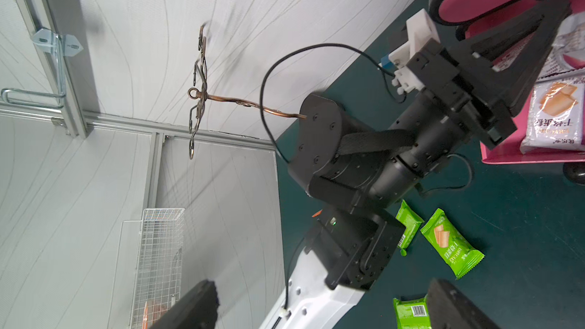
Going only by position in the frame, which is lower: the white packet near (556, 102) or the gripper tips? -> The gripper tips.
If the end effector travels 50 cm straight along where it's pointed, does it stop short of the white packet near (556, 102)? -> No.
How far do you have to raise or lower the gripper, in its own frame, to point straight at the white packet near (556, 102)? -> Up: 2.7 cm.
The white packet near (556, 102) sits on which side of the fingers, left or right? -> right
